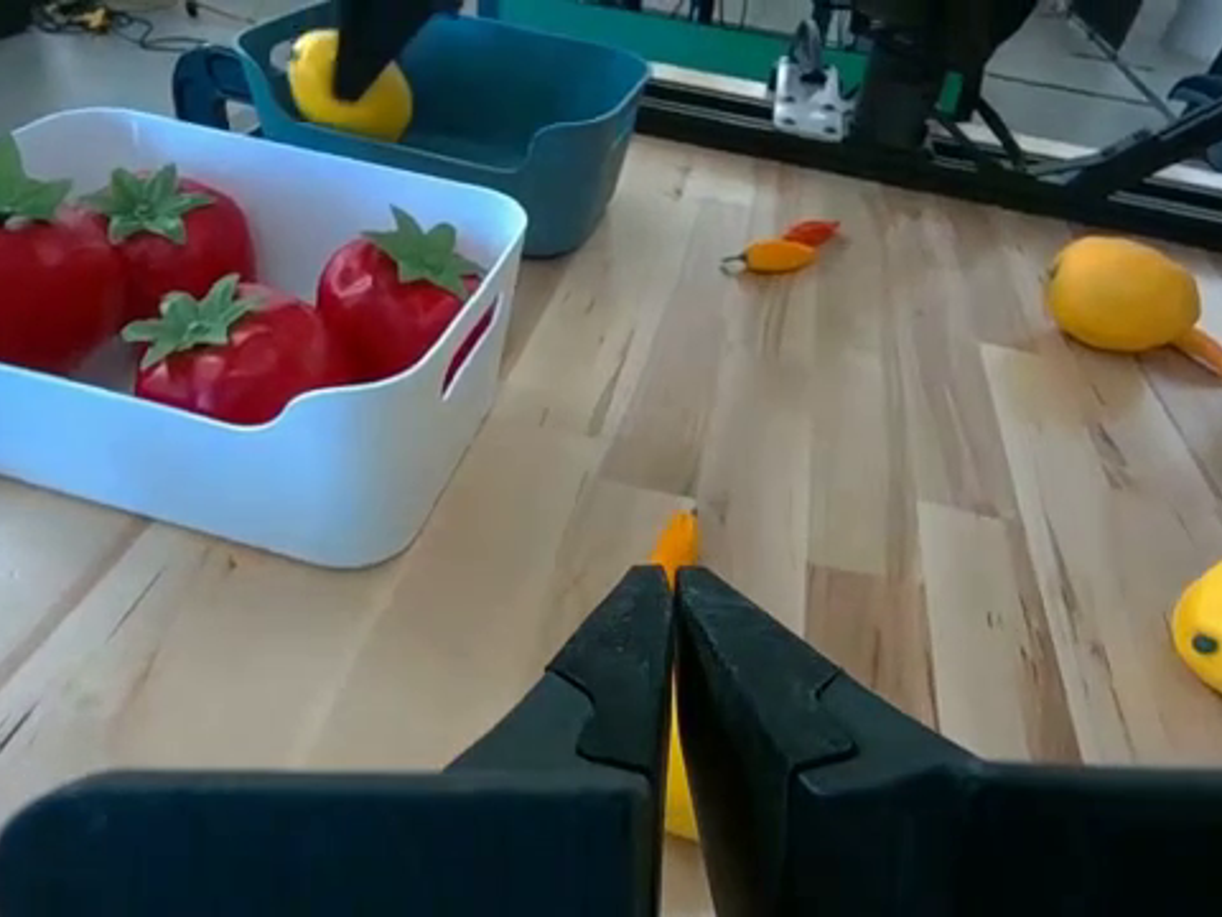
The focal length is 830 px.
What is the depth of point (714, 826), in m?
0.082
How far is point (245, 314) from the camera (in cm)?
25.4
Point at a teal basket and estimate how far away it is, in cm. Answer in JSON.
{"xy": [525, 92], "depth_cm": 50.8}
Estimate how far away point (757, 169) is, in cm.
58.5
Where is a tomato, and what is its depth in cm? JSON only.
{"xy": [243, 352], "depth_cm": 24.7}
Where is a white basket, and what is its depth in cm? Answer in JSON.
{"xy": [316, 485], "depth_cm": 24.2}
